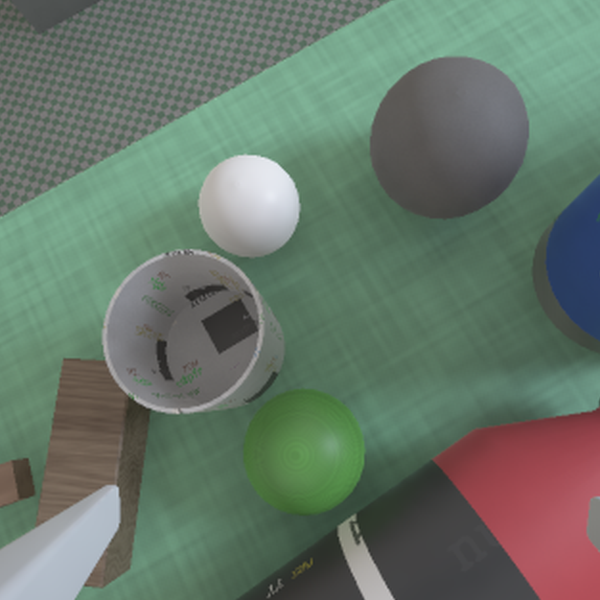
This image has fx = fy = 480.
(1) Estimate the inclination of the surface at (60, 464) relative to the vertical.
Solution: around 90°
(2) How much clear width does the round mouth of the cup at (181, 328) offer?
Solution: around 5 centimetres
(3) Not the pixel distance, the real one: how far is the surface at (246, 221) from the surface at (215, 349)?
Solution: around 5 centimetres
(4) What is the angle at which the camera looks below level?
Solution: around 75°
